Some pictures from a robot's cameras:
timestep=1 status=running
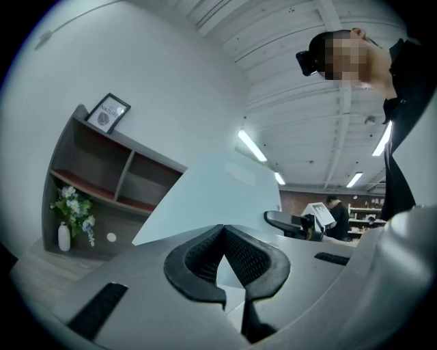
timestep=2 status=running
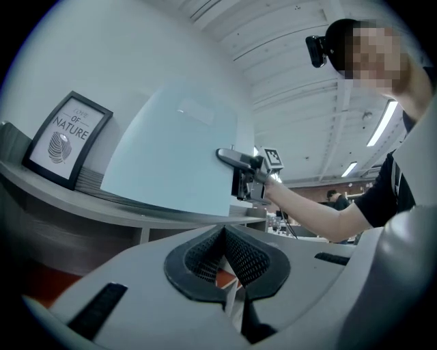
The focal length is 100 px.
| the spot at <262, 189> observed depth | 24 cm |
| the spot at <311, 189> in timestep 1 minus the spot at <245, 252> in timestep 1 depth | 351 cm |
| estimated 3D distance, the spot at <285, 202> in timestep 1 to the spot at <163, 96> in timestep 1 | 552 cm |
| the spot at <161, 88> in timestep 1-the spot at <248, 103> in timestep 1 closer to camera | the spot at <161, 88> in timestep 1 |
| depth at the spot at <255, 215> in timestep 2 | 56 cm |
